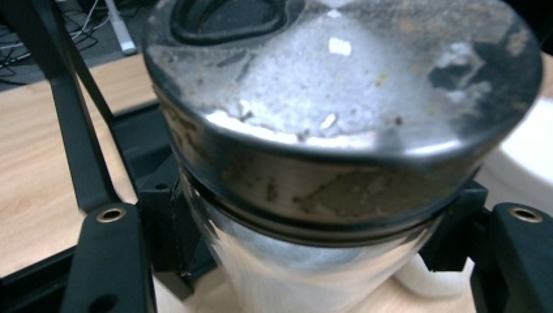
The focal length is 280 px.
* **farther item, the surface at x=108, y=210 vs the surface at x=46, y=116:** the surface at x=46, y=116
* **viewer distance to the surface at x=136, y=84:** 350 mm
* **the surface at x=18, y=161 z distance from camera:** 263 mm
